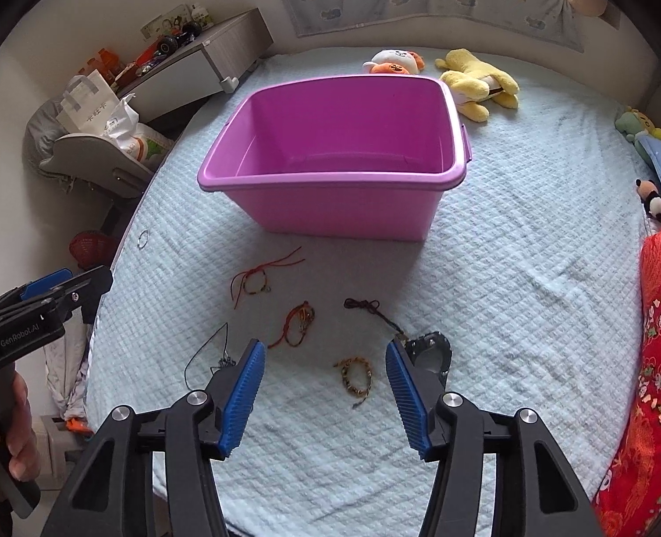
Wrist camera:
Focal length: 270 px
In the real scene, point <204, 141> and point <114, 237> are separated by 699mm, point to point.
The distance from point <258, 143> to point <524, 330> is 571mm.
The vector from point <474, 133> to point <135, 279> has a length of 894mm.
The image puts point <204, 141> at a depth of 700mm.
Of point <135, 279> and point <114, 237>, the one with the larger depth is point <114, 237>.
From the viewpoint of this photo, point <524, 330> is 337mm away.
